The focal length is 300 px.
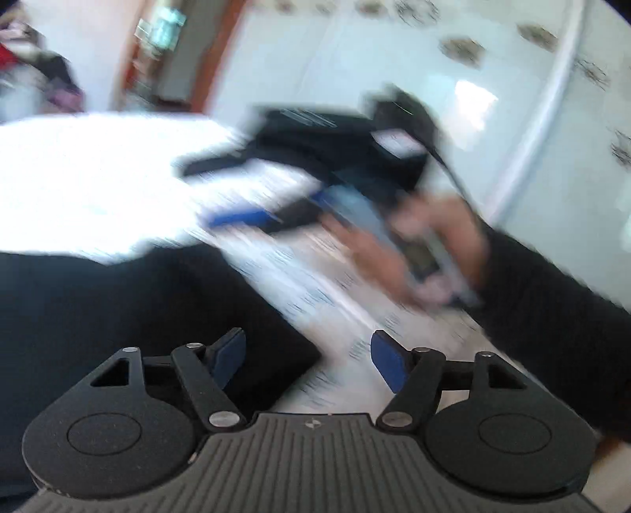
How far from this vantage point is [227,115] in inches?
51.81

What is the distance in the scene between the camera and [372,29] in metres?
0.720

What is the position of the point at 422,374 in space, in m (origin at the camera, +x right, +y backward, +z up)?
(0.033, -0.081, -0.034)

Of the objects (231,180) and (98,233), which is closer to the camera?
(98,233)

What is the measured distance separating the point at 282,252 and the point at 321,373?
5.67 inches

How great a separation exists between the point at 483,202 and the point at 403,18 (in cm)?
63.4

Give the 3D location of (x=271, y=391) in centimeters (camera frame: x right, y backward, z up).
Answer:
(-2.5, -16.5, -7.7)

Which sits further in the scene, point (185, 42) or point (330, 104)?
point (185, 42)

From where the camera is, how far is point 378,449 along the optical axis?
0.166 ft

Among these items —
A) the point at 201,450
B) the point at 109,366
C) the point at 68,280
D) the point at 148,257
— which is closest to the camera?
the point at 201,450

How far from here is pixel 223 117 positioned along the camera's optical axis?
4.414ft

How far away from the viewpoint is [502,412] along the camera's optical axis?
5.5 cm

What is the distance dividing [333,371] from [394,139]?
0.539ft

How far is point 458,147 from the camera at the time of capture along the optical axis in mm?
670

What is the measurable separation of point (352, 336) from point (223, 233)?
0.162 m

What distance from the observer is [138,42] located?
1511 mm

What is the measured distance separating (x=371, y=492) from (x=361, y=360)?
18.2 cm

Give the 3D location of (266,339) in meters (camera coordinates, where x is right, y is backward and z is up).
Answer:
(-0.032, -0.194, -0.051)

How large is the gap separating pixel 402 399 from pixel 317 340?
0.495 ft

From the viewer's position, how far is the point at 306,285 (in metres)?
0.270

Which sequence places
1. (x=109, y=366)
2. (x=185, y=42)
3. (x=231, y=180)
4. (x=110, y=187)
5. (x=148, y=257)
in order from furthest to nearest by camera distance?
1. (x=185, y=42)
2. (x=231, y=180)
3. (x=110, y=187)
4. (x=148, y=257)
5. (x=109, y=366)

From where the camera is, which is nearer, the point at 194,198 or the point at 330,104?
the point at 194,198

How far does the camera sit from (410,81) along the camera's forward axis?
2.292ft
